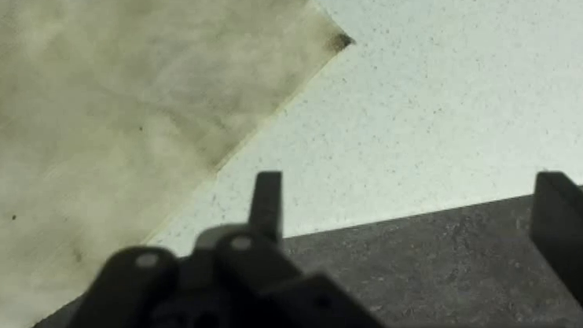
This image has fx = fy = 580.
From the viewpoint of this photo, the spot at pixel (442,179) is 41.2 centimeters away.
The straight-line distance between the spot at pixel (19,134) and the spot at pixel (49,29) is 6.0 centimeters.
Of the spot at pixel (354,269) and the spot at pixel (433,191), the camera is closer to the spot at pixel (433,191).
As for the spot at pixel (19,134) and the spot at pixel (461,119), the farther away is the spot at pixel (461,119).
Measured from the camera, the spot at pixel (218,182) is 35.3 centimeters away.
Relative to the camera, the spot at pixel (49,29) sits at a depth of 31.8 centimeters.
